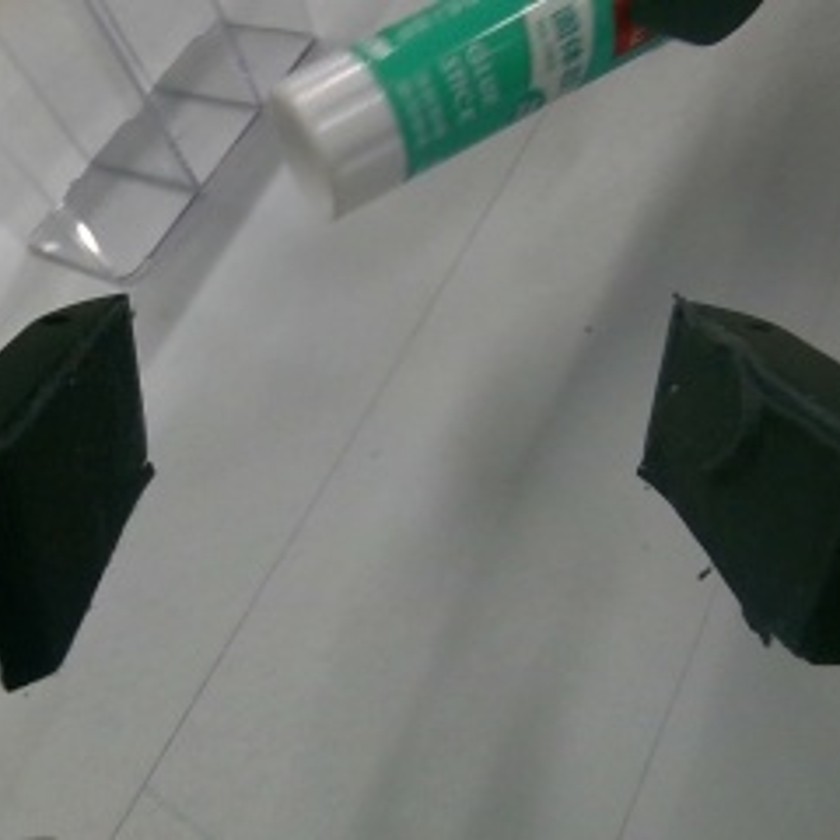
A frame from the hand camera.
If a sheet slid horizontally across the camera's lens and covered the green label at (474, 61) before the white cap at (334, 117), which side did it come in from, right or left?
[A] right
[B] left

[A]

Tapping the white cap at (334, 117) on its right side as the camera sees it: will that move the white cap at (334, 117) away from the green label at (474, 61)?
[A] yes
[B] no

[A]

